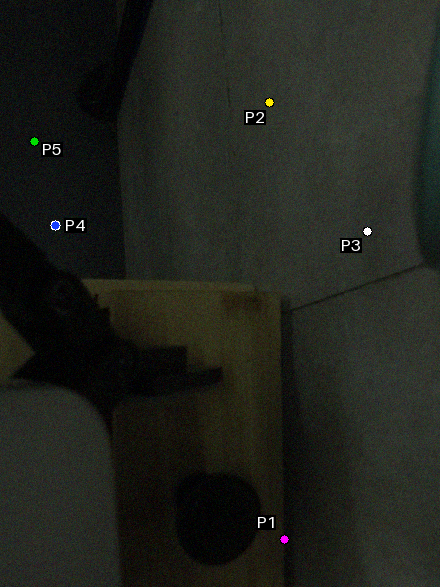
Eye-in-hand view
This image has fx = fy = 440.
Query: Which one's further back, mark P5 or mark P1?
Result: Mark P5.
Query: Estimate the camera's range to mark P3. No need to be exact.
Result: Approximately 148 mm.
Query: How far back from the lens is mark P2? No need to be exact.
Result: Approximately 210 mm.
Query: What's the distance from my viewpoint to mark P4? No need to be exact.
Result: Approximately 527 mm.
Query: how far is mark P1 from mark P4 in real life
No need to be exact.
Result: Approximately 448 mm.
